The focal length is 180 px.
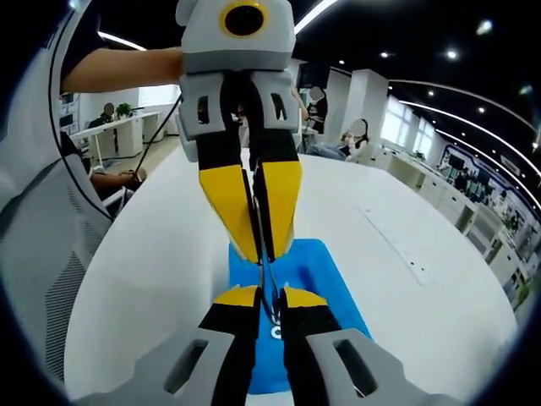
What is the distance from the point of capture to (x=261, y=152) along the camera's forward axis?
9.0 centimetres

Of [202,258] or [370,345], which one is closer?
[370,345]

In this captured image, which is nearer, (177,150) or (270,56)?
(270,56)

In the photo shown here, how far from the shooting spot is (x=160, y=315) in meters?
0.15

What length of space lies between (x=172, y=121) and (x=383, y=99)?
5209mm

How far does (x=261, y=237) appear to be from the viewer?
8.9 cm

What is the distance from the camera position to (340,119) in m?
4.09

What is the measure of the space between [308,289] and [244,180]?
193 mm

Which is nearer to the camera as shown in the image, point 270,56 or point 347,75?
point 270,56

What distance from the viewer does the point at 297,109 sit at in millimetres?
103

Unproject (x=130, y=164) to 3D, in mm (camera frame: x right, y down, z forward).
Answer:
(-2291, -691, 2175)

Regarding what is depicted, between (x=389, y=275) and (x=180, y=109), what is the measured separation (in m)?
0.36

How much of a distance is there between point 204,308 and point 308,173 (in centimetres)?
53.7

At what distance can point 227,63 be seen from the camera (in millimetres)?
92

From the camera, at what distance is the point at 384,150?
2646 mm

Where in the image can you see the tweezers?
[263,261]

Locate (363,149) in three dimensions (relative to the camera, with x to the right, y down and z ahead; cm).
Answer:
(118.6, -74.5, 200.3)

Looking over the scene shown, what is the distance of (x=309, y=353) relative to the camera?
0.148ft
